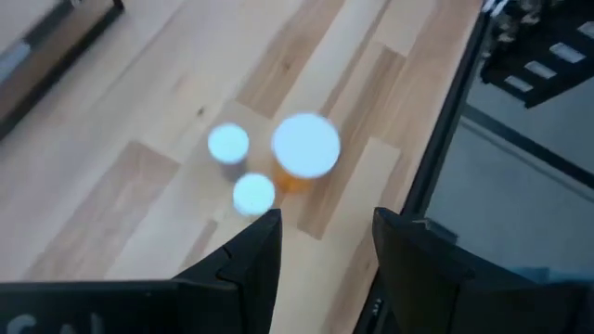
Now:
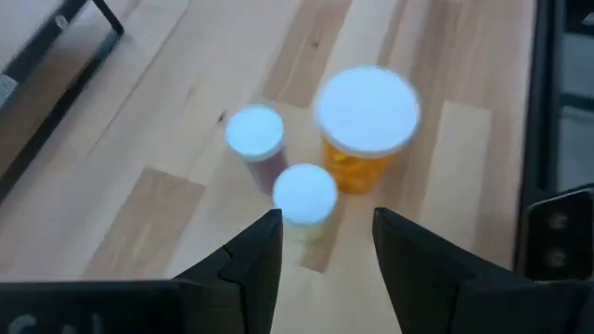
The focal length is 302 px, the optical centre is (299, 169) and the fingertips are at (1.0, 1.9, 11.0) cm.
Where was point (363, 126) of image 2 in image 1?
[300, 158]
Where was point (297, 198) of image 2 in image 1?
[249, 198]
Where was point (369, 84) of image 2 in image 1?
[311, 130]
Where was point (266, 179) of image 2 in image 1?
[230, 175]
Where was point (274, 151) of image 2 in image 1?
[238, 160]
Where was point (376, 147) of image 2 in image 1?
[305, 174]
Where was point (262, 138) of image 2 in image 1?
[232, 151]
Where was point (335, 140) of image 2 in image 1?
[280, 164]
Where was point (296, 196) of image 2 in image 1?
[249, 197]
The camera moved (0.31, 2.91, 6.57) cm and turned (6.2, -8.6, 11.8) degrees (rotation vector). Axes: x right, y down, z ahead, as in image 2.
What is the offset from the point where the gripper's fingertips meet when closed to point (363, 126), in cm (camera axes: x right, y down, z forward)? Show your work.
Same point in image 1: (300, 158)
Lens distortion: small
With the camera's turn undone = (300, 158) rotated by (-6.2, 8.6, -11.8) degrees = (347, 186)
Disparity in y = 186 - 126 = 60 px
Pixels from centre = 186 - 169 = 17 px
Depth = (focal length × move down - pixels from centre × move ahead) / disparity = (302 × 2.91 - 17 × 6.57) / 60 = (878.82 - 111.69) / 60 = 767.13 / 60 = 12.8 cm
Right of the camera = (x - centre x) × depth / focal length = (363 - 299) × 12.8 / 302 = 2.7 cm
Down from the camera = (y - centre y) × depth / focal length = (126 - 169) × 12.8 / 302 = -1.8 cm
Offset = (right, down, depth) - fingertips = (2.7, -1.8, 12.8) - (1.0, 1.9, 11.0) = (1.7, -3.7, 1.8) cm
Would closing now pinch that exact spot? no
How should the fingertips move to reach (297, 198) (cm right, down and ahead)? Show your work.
Same point in image 1: (249, 198)
Lens distortion: small
With the camera's turn undone = (249, 198) rotated by (-6.2, 8.6, -11.8) degrees = (304, 236)
Disparity in y = 236 - 198 = 38 px
Pixels from centre = 236 - 169 = 67 px
Depth = (focal length × move down - pixels from centre × move ahead) / disparity = (302 × 2.91 - 67 × 6.57) / 38 = (878.82 - 440.19) / 38 = 438.63 / 38 = 11.5 cm
Right of the camera = (x - centre x) × depth / focal length = (297 - 299) × 11.5 / 302 = -0.1 cm
Down from the camera = (y - centre y) × depth / focal length = (198 - 169) × 11.5 / 302 = 1.1 cm
Offset = (right, down, depth) - fingertips = (-0.1, 1.1, 11.5) - (1.0, 1.9, 11.0) = (-1.1, -0.8, 0.5) cm
Would closing now pinch that exact spot? maybe
